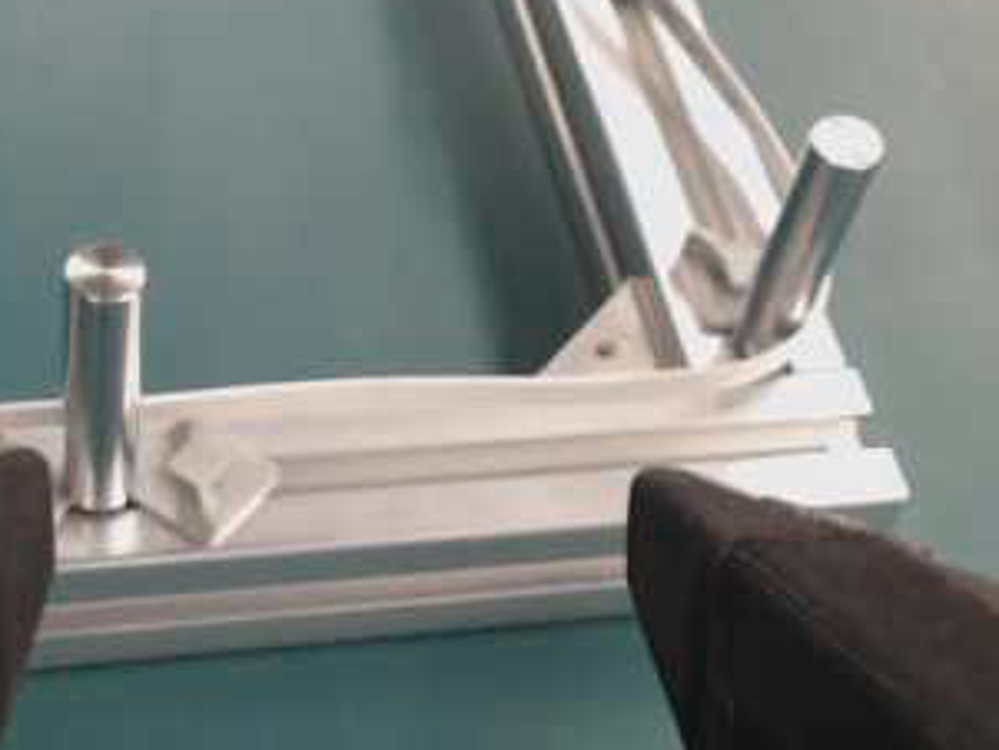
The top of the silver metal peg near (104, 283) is 8 cm above the table.
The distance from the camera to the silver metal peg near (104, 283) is 31 cm.
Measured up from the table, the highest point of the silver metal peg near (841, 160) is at 8 cm.
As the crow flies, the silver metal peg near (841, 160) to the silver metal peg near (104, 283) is 12 cm.
